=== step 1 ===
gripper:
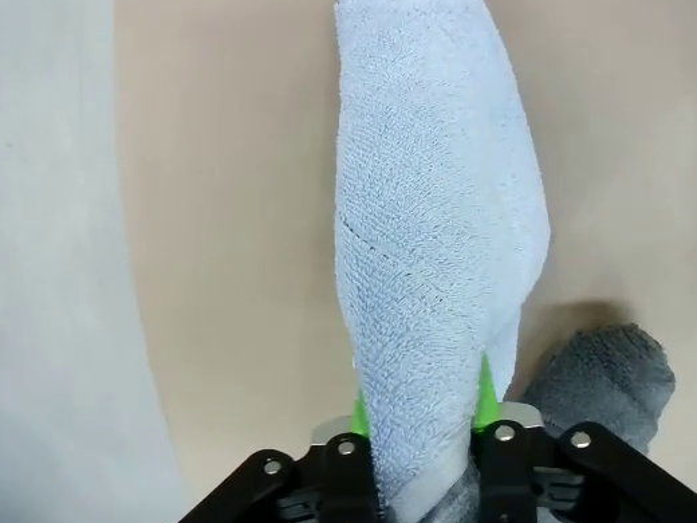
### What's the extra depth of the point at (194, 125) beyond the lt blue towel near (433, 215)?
13.3 cm.

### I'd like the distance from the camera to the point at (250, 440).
33.9 cm.

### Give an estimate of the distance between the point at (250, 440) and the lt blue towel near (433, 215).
26.9 cm.

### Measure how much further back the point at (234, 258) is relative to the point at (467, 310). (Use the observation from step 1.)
16.4 cm.

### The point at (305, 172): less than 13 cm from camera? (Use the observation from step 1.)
No.

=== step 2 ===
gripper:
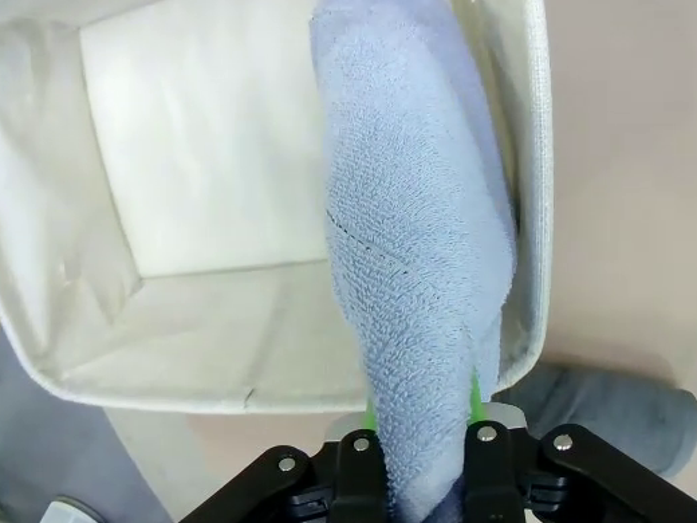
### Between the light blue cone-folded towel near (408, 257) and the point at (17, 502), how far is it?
351.2 cm.

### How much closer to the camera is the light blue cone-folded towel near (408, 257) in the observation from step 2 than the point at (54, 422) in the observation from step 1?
148.1 cm.

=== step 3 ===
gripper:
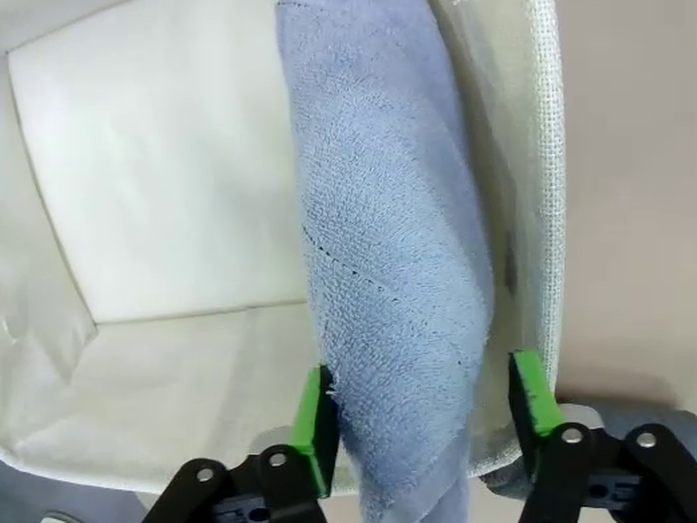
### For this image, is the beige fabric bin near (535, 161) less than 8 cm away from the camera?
No.

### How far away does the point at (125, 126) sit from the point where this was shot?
25.2 cm.

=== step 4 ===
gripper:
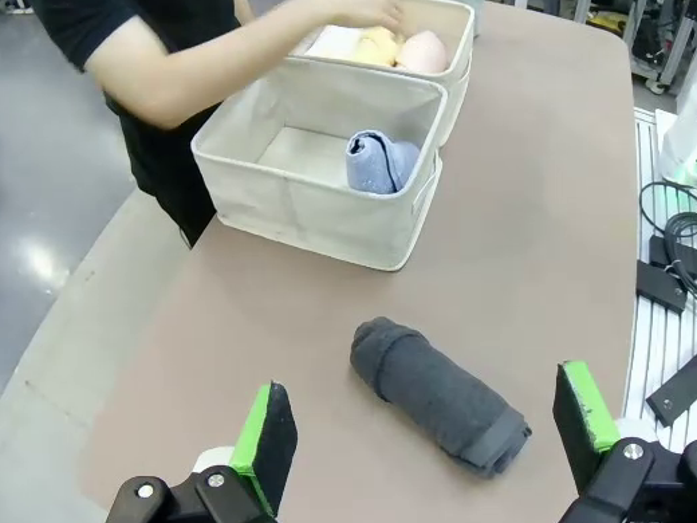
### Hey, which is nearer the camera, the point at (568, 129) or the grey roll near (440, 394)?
The grey roll near (440, 394).

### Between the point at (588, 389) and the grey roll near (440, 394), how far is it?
36.1 cm.

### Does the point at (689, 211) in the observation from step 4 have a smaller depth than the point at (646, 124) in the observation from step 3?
No.

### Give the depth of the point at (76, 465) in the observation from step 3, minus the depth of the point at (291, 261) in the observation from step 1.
-8.3 cm.

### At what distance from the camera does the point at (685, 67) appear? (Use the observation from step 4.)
198.2 cm.

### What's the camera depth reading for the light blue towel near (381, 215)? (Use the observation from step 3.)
15.0 cm.

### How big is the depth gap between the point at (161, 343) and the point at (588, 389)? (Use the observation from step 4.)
46.8 cm.

